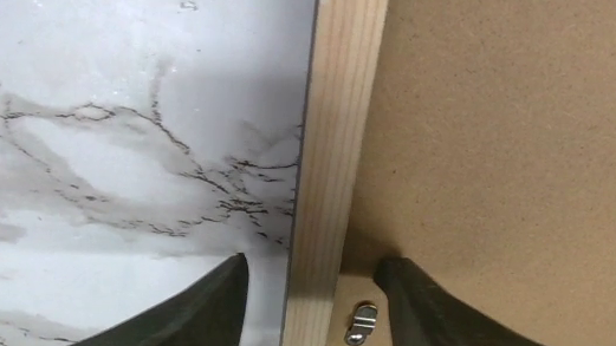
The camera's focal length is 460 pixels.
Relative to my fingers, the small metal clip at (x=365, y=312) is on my right.
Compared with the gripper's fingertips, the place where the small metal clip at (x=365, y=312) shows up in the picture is lower.
